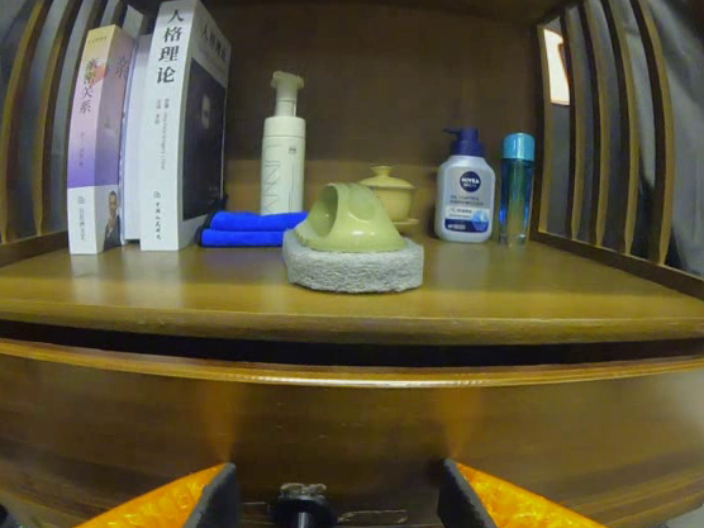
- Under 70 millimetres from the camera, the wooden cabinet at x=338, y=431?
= no
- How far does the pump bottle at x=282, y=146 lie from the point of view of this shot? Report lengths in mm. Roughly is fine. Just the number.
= 411
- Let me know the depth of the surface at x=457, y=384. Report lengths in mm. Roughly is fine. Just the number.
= 120
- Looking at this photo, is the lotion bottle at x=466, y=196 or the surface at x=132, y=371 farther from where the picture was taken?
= lotion bottle at x=466, y=196
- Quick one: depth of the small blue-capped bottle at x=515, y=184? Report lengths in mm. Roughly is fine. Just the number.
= 417
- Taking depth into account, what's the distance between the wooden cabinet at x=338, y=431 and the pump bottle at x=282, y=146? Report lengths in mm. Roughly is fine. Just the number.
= 360
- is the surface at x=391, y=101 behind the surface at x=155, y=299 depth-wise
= yes
